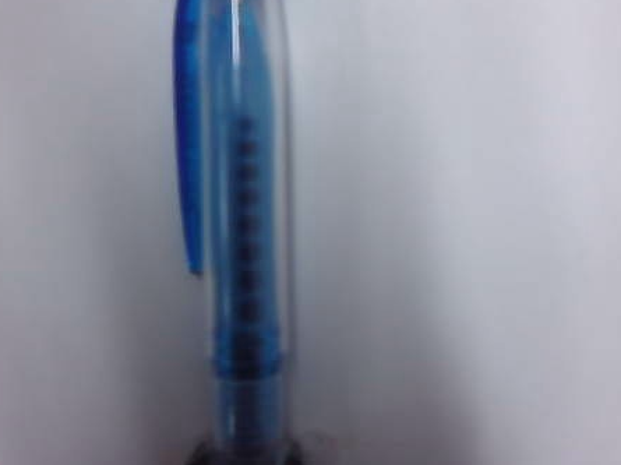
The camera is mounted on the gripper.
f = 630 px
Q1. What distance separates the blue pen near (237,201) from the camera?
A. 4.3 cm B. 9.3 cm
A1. B

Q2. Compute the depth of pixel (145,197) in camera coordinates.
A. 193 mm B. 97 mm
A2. B

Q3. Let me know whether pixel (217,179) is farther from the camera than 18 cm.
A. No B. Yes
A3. A

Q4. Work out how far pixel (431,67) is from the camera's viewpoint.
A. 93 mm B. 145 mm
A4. A

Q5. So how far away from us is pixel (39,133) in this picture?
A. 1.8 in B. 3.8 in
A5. B

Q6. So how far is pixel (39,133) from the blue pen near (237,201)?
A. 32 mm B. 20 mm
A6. A

